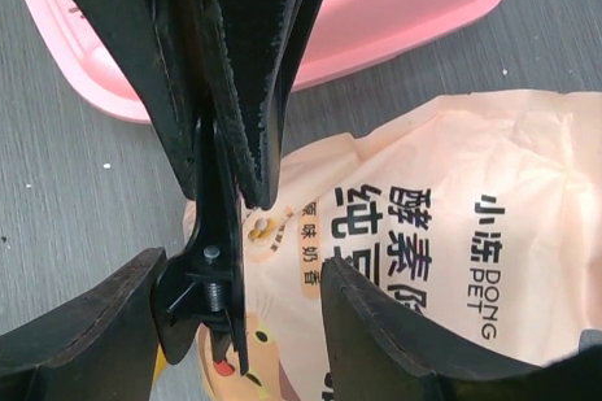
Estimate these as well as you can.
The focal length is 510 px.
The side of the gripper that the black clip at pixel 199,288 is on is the left.
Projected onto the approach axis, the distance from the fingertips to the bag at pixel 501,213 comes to seven centimetres.
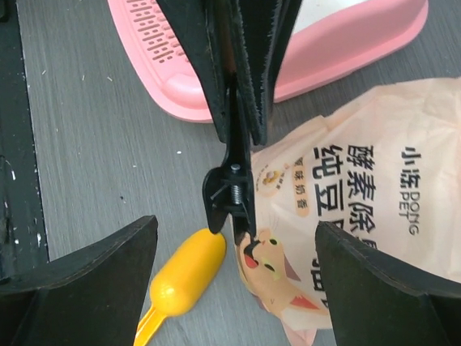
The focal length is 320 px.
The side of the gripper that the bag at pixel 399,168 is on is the right.
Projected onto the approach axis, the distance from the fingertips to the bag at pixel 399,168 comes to nine centimetres.
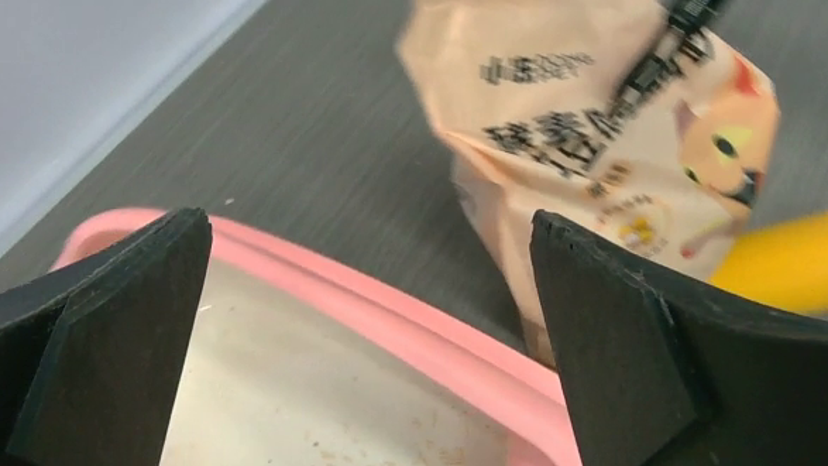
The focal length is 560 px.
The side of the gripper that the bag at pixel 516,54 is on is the right.
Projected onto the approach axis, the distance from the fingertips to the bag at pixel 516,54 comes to fourteen centimetres.
